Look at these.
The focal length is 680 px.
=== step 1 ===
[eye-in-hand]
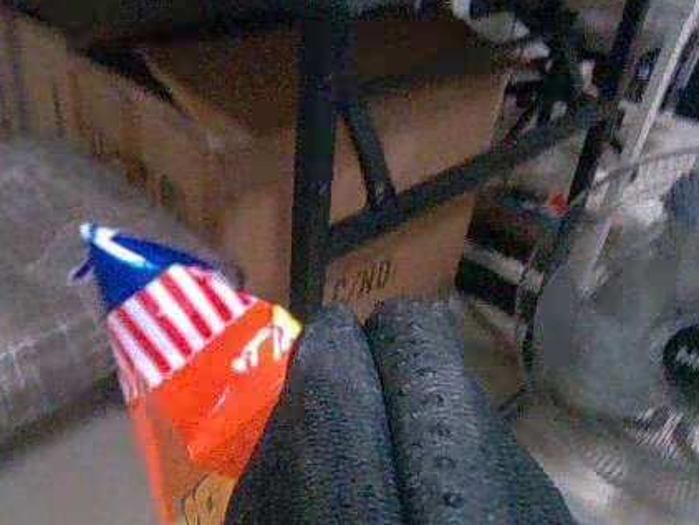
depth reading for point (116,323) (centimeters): 11.5
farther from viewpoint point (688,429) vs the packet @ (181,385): point (688,429)
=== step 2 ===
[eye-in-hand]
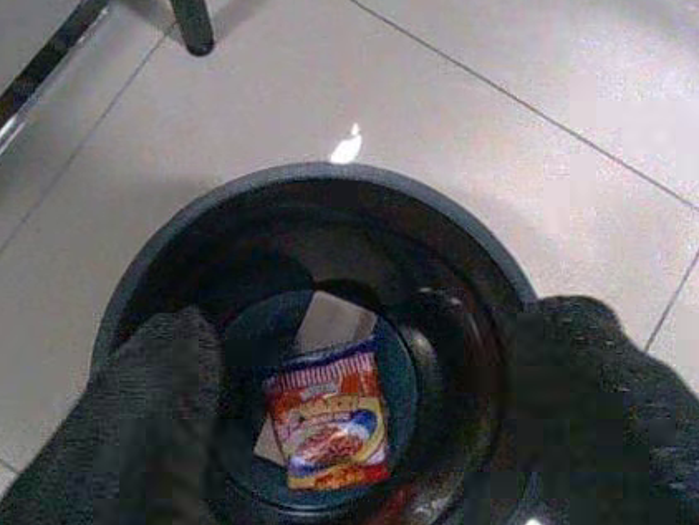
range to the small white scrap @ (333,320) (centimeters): 62.3
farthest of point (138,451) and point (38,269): point (38,269)
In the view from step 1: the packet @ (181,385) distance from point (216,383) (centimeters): 0.6
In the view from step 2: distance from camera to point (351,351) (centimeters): 61.4
